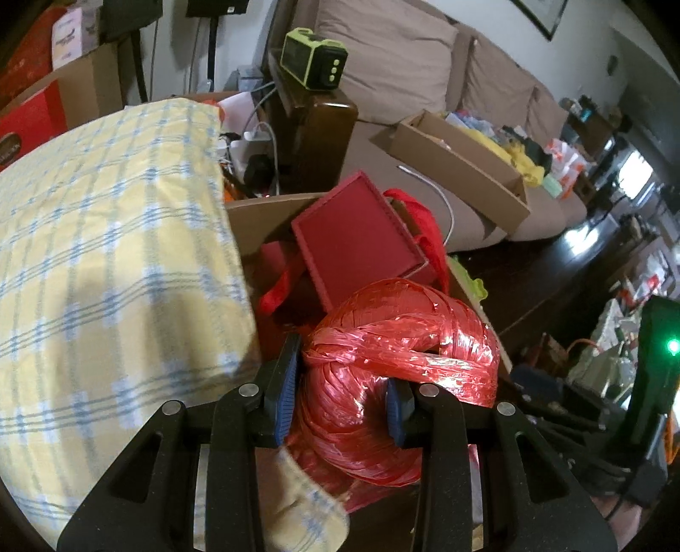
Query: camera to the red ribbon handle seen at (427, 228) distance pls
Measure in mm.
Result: 242
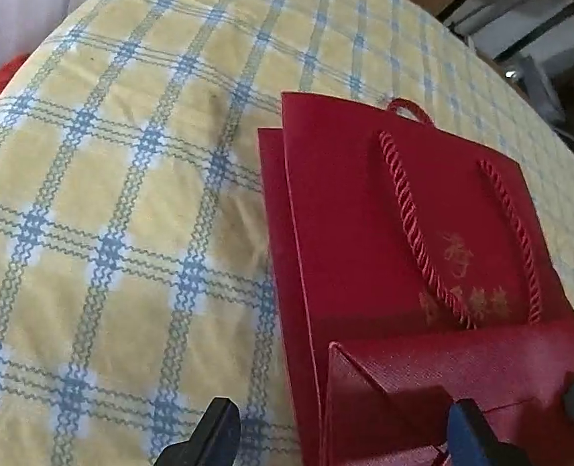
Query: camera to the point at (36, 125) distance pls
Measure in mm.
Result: 135
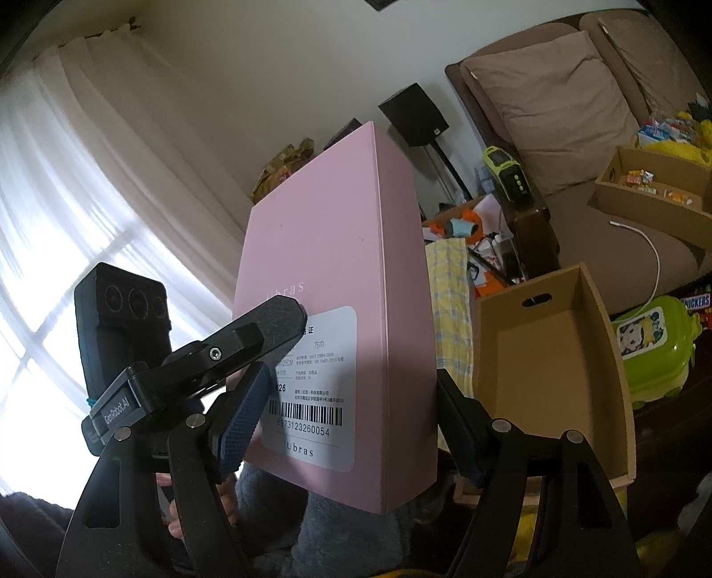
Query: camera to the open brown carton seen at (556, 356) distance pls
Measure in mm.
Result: 406
